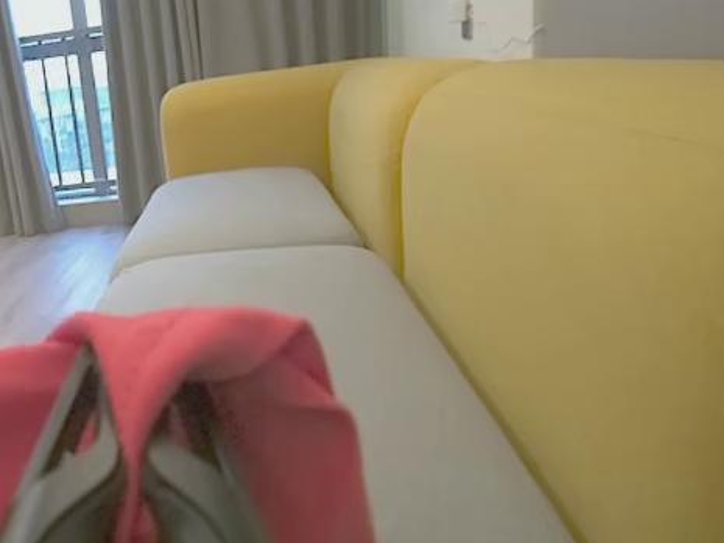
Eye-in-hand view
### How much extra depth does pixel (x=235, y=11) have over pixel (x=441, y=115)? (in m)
2.07

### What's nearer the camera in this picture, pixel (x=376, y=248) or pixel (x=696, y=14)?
pixel (x=696, y=14)

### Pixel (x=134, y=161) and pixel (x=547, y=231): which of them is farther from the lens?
pixel (x=134, y=161)

